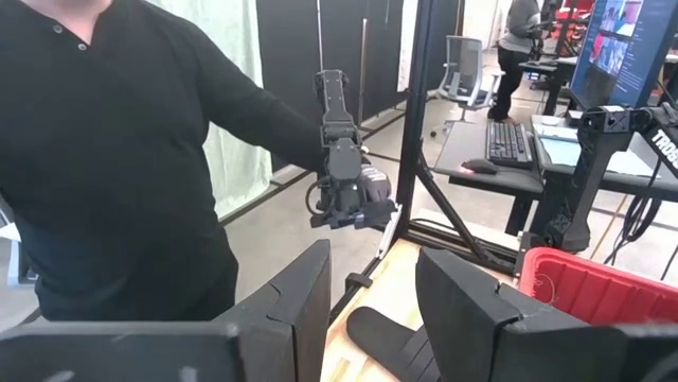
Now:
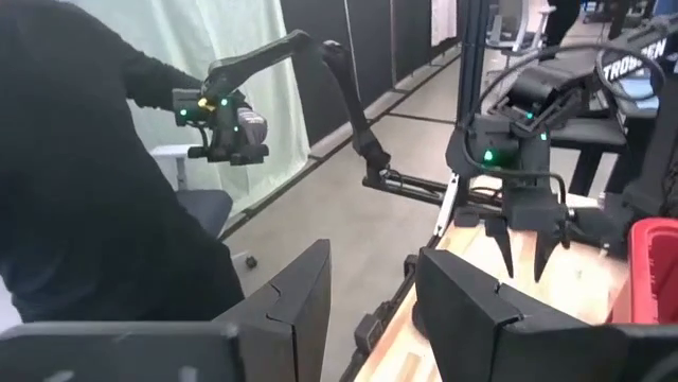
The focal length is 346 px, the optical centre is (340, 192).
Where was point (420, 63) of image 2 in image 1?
[385, 105]
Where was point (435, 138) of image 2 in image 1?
[394, 176]
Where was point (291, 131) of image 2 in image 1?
[256, 157]
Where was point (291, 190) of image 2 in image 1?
[250, 213]
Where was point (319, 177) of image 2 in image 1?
[278, 203]
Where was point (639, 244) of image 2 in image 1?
[528, 267]
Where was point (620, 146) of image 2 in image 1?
[539, 194]
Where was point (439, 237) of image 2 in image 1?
[379, 259]
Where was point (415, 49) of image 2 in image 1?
[382, 92]
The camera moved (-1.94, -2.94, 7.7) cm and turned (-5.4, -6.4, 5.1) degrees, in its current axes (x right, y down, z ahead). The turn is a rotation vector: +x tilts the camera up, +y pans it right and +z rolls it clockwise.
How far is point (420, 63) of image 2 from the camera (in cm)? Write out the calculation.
Match in image 1: (385, 105)
Lens distortion: small
With the camera's turn undone = (385, 105) rotated by (5.4, 6.4, -5.1) degrees = (417, 62)
Shift in x = 417 - 420 = -3 px, too small to triangulate
Depth by eye ≈ 447.7 cm
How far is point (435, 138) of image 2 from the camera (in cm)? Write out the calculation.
Match in image 1: (394, 176)
Lens distortion: small
With the camera's turn undone = (394, 176) rotated by (5.4, 6.4, -5.1) degrees = (432, 136)
Shift in x = 432 - 435 = -3 px, too small to triangulate
Depth by eye ≈ 305.7 cm
